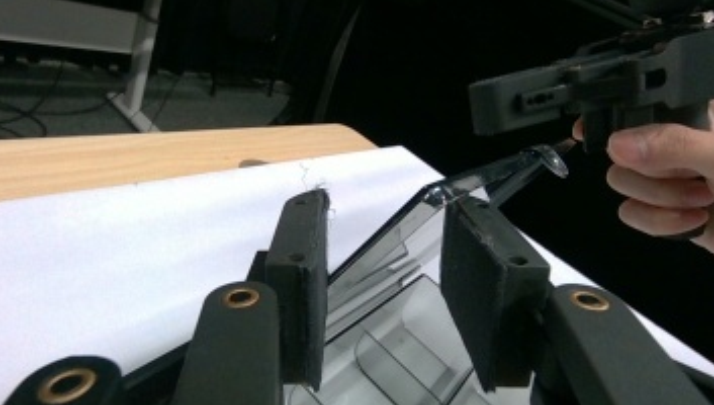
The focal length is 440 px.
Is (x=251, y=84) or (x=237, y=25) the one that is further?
(x=251, y=84)

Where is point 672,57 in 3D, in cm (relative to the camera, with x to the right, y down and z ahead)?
(13.5, -6.2, 18.9)

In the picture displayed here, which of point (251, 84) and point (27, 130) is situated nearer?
point (27, 130)

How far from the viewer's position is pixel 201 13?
2.160 meters

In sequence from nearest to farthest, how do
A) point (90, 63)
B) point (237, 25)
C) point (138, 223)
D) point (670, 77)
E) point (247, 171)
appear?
point (670, 77) < point (138, 223) < point (247, 171) < point (90, 63) < point (237, 25)

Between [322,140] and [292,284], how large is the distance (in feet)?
1.705

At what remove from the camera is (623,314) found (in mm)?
64

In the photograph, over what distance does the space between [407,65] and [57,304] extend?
4.263 feet

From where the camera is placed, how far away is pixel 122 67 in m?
2.006

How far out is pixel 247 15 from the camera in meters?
2.349

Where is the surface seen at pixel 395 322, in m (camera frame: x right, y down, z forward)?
(0.026, 0.083, 0.305)

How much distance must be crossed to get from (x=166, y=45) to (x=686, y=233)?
92.37 inches

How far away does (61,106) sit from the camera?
158.9 cm

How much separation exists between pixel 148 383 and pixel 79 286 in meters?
0.205

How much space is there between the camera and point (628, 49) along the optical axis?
0.227m

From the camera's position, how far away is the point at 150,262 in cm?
26.0

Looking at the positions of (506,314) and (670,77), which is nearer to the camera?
(506,314)

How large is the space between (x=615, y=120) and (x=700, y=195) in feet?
0.196

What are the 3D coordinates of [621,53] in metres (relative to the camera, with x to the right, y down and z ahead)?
(0.135, -0.076, 0.225)

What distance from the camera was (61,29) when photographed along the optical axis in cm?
143.4

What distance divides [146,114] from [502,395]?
1.895 meters

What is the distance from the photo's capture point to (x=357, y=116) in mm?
1510

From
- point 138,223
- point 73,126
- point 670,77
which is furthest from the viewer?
point 73,126
